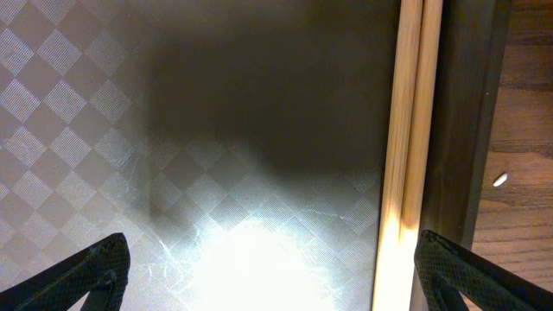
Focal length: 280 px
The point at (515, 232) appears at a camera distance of 12.1 cm.
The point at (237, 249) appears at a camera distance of 12.3 cm.
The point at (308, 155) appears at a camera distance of 11.4 cm.
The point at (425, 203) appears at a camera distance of 11.7 cm.
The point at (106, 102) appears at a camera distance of 11.2 cm.
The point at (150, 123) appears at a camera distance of 11.3 cm.
